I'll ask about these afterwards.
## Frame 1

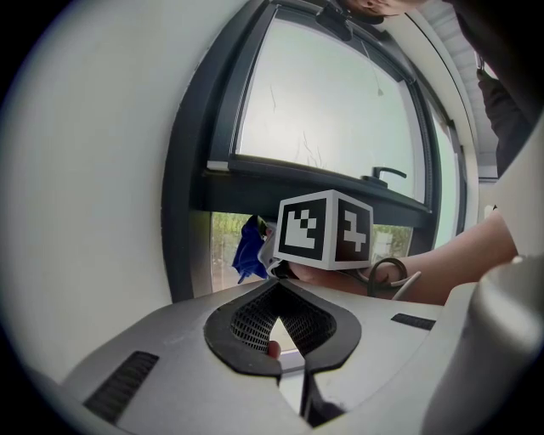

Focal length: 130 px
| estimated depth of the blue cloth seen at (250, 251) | 10.2 in. |
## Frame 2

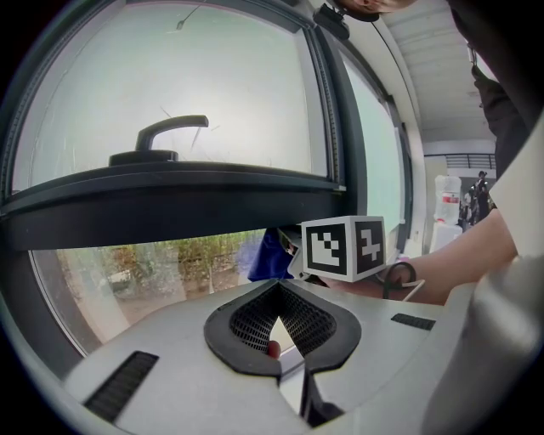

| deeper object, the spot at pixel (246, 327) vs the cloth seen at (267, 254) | The cloth seen at (267, 254). |
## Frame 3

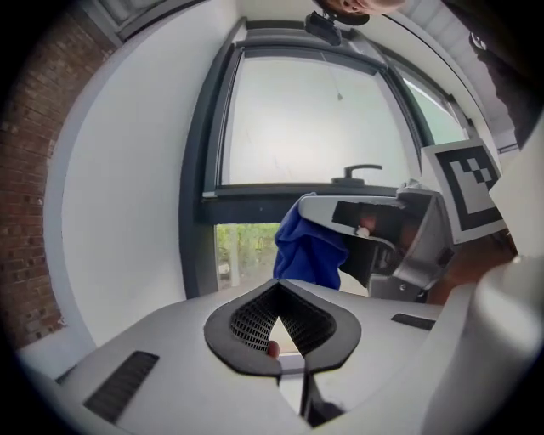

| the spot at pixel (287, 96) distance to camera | 18.4 in. |
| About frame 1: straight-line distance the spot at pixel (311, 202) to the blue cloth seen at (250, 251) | 7.6 in. |
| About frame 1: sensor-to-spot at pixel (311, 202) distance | 4.2 in. |
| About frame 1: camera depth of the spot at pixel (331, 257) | 3.4 in. |
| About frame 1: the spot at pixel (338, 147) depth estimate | 12.1 in. |
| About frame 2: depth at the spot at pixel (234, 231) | 7.5 in. |
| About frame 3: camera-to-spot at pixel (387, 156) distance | 18.0 in. |
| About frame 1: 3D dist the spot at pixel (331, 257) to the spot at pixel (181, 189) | 7.5 in. |
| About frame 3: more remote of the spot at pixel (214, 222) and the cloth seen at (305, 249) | The spot at pixel (214, 222). |
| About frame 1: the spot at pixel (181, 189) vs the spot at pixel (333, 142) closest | The spot at pixel (181, 189). |
